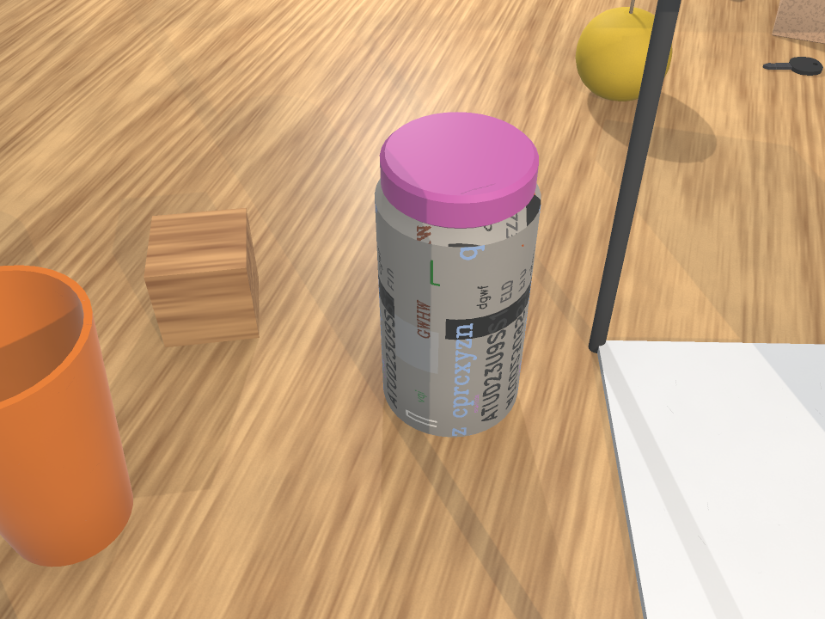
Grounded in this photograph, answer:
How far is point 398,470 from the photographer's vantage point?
15.06 inches

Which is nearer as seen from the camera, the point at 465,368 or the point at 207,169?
the point at 465,368

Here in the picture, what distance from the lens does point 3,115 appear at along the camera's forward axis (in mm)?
606

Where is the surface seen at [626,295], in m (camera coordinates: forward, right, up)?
(0.466, 0.119, 0.008)

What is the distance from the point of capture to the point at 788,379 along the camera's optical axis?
0.413m

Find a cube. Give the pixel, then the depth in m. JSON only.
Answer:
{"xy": [203, 277], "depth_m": 0.410}

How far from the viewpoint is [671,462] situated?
37.8 centimetres

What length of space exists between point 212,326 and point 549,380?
0.174 m

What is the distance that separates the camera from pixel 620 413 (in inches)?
15.70

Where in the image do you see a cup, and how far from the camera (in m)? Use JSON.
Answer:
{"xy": [56, 424], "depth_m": 0.289}

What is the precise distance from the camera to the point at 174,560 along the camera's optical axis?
351mm

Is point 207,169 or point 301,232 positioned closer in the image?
point 301,232

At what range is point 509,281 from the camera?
331 millimetres

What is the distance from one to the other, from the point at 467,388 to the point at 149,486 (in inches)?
5.86

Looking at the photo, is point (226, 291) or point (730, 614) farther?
point (226, 291)

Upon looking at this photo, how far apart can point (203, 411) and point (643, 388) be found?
0.214 meters

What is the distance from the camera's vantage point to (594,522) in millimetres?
363

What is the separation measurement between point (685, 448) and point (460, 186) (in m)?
0.172

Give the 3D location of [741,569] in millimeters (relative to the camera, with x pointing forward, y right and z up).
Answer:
(340, 133, -105)
